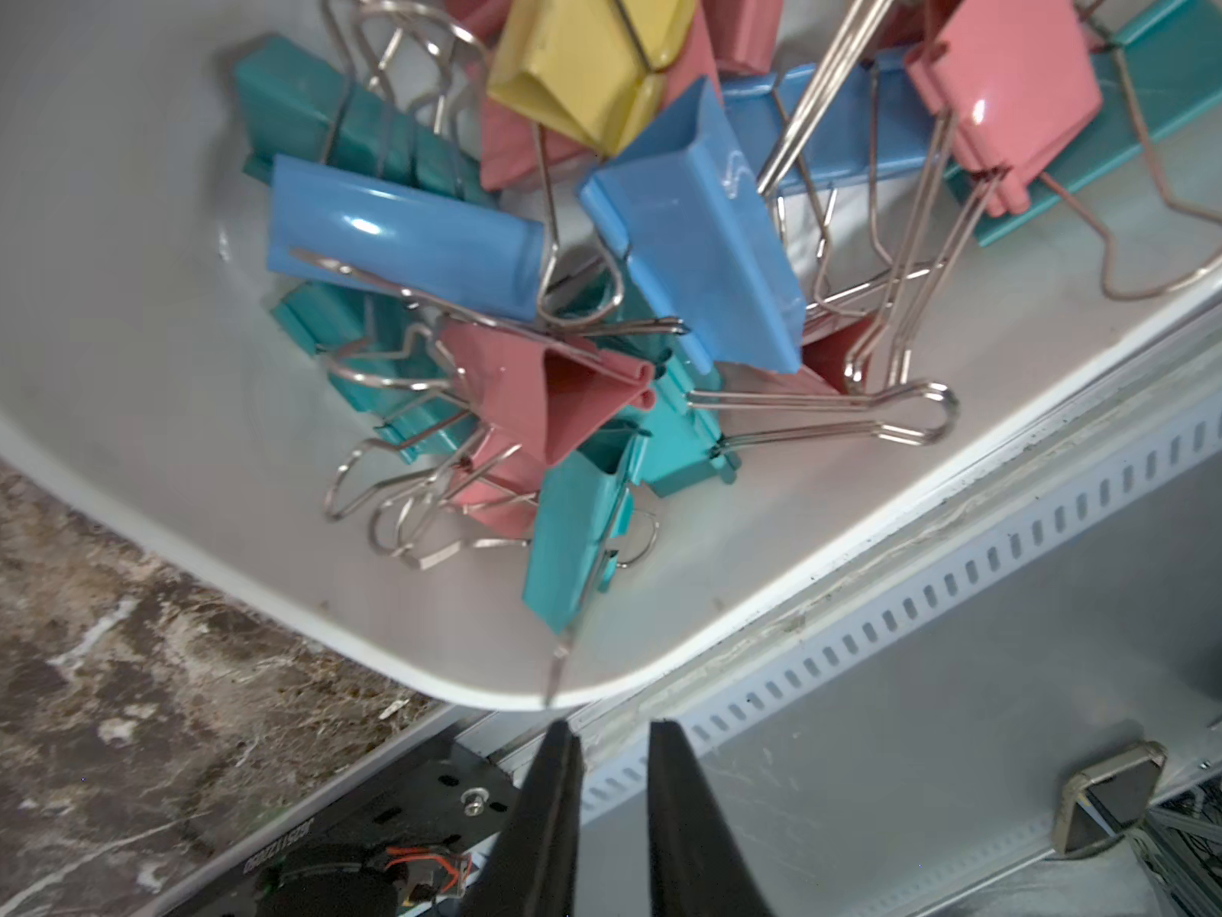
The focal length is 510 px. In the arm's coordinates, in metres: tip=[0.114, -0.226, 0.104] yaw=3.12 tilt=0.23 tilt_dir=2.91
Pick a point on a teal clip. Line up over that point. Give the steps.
Teal clip: pixel (577, 523)
Where the gripper would land: (576, 578)
Offset right in the picture: about 0.002 m
Offset up in the picture: about 0.013 m
Picture right, in the arm's axes = (cos(yaw), sin(yaw)) = (cos(3.12), sin(3.12)) = (-1.000, 0.022)
Picture up, in the arm's axes = (-sin(yaw), cos(yaw)) = (-0.022, -1.000)
Move = offset right * picture right + offset up * picture up = 0.002 * (-1.000, 0.022) + 0.013 * (-0.022, -1.000) = (-0.002, -0.013) m
New position = tip + move = (0.114, -0.226) + (-0.002, -0.013) = (0.112, -0.239) m
Distance to move = sqrt((-0.002)^2 + (-0.013)^2) = 0.013 m
Lined up already (within 0.02 m)? 0.013 < 0.02, so yes
